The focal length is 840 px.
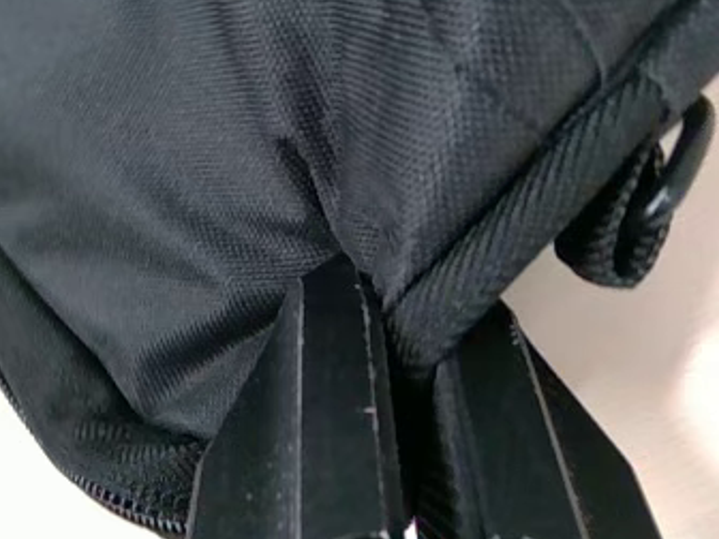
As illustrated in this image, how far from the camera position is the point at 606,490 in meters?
0.07

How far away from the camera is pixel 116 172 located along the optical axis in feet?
0.38

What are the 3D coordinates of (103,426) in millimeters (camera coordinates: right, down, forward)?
(-35, 21, 114)

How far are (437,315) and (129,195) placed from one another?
0.06 m

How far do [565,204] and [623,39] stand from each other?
1.5 centimetres

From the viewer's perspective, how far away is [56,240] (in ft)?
0.41

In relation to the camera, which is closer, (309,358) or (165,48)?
(309,358)

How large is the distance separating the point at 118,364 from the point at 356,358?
0.182ft

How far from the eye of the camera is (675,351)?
12.3 cm

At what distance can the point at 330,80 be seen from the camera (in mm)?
90

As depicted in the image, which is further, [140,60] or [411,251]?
[140,60]

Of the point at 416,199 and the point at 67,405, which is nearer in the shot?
the point at 416,199

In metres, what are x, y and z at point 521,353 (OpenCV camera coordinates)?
(0.013, 0.007, 0.071)

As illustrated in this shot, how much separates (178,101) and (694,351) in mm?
80

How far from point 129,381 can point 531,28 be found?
0.07m

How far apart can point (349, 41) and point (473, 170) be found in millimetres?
22

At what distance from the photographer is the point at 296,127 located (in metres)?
0.10

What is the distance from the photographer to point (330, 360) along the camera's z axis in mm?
70

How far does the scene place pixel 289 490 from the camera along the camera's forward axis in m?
0.06

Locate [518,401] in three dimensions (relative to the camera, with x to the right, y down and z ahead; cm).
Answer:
(1.3, 1.0, 6.9)

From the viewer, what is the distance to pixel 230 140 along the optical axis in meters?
0.10
